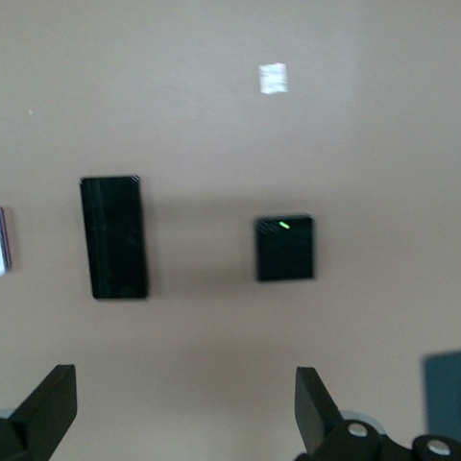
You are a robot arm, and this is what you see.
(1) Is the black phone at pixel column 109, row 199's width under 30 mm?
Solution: No
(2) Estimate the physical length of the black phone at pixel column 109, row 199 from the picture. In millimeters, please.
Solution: 155 mm end to end.
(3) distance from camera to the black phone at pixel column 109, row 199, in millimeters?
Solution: It's 447 mm away.
